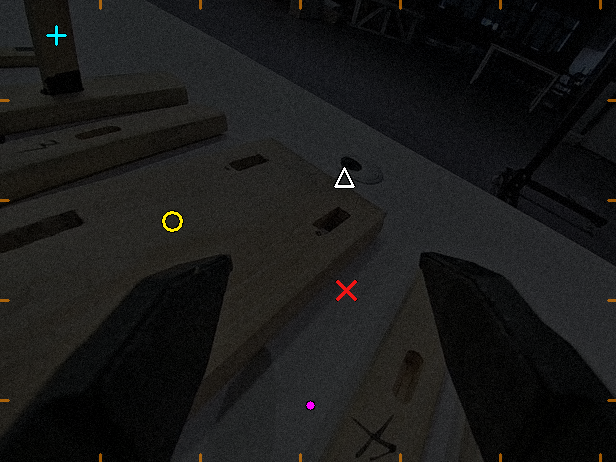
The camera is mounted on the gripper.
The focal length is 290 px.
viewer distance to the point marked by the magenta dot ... 14.8 centimeters
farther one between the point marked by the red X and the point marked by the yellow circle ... The point marked by the red X
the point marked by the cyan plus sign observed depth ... 21.2 centimeters
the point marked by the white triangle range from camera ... 31.3 centimeters
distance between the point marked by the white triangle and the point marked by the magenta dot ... 22.8 centimeters
